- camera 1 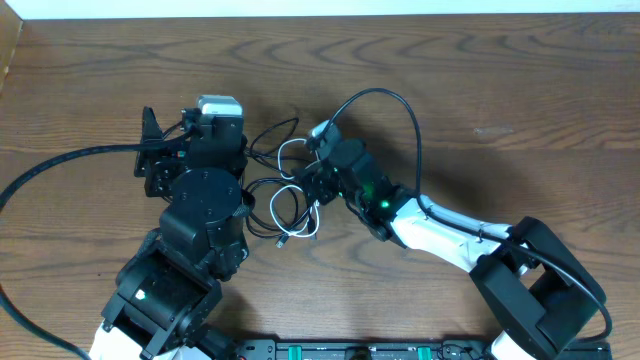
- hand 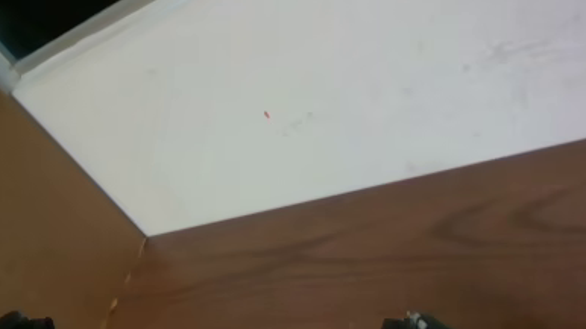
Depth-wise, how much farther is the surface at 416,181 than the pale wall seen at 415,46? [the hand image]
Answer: 11.9 centimeters
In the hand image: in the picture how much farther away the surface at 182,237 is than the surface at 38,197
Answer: 14.1 centimeters
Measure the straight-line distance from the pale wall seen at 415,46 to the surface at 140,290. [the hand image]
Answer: 55.8 centimeters
